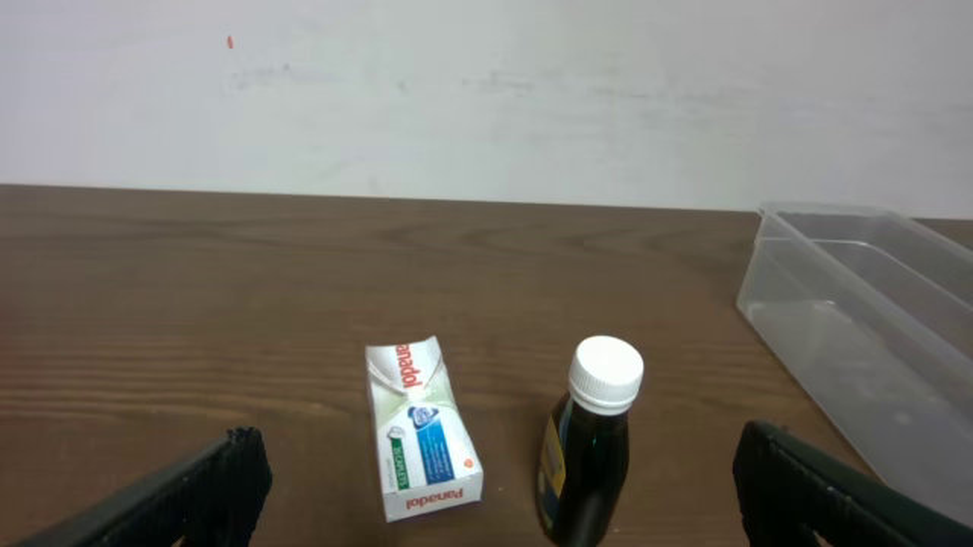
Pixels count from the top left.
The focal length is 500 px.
1. If this picture were projected onto a screen, which side would the container located at column 856, row 298 be on for the audience in front: left or right?
right
2. After a horizontal flip of this photo, the gripper would be on which side of the bottle located at column 583, row 468: left or right?
right
